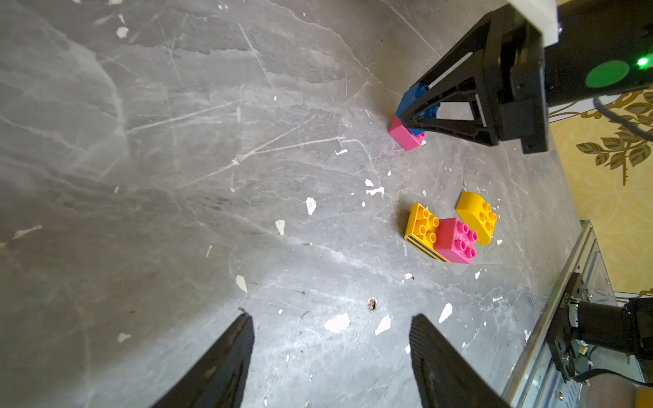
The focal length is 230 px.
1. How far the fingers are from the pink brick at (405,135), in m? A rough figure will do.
0.19
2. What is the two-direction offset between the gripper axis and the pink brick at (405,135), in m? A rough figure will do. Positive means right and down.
0.08, -0.04
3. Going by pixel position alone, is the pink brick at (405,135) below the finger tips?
no
